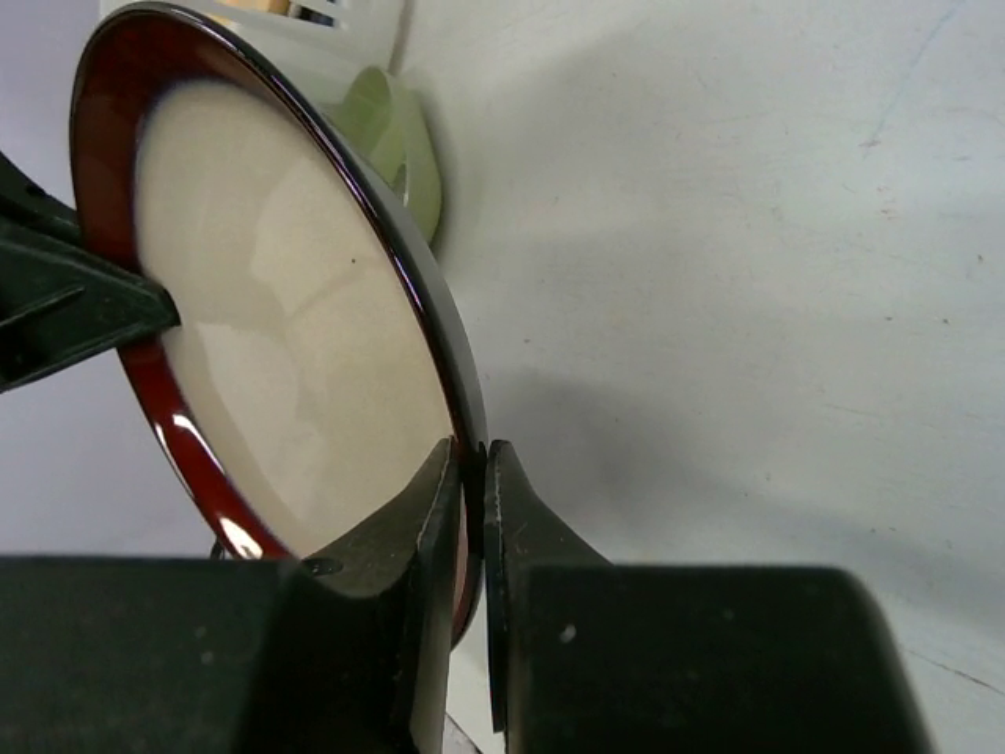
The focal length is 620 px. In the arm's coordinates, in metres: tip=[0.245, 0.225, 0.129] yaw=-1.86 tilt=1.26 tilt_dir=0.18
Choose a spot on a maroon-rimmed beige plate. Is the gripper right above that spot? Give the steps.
Maroon-rimmed beige plate: pixel (311, 376)
Where the gripper would land: (743, 459)
Error right in the image: about -0.074 m
Error up in the image: about 0.026 m
Image right, in the arm's axes = (cos(yaw), sin(yaw)) = (cos(-1.86), sin(-1.86)) = (-0.285, -0.958)
Image up, in the arm's axes = (-sin(yaw), cos(yaw)) = (0.958, -0.285)
Move = error right * image right + error up * image up = -0.074 * (-0.285, -0.958) + 0.026 * (0.958, -0.285) = (0.046, 0.063) m
Target = tip + move = (0.245, 0.225) + (0.046, 0.063) = (0.291, 0.288) m
Distance to move = sqrt(0.046^2 + 0.063^2) = 0.078 m
Lined up (within 0.02 m)? 0.078 >= 0.02, so no
